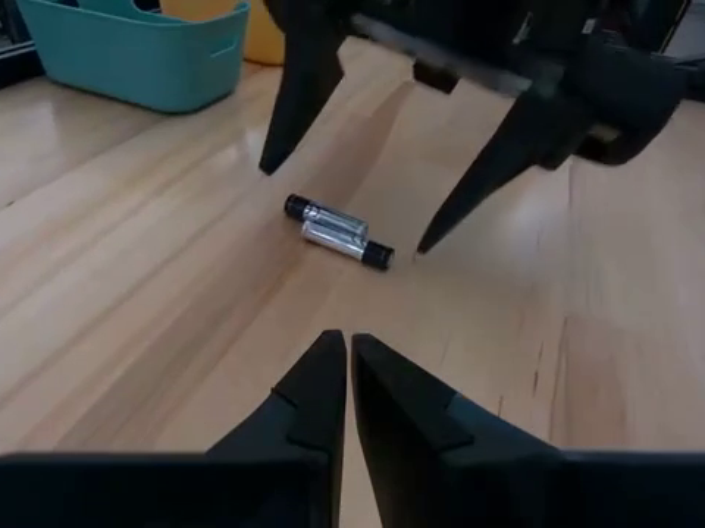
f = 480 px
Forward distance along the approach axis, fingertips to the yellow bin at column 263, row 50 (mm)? roughly 359 mm
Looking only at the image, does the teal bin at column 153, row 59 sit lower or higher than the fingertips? higher
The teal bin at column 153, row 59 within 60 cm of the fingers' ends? yes
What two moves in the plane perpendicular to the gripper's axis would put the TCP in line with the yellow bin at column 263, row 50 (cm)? left: 4.5 cm, then up: 9.4 cm
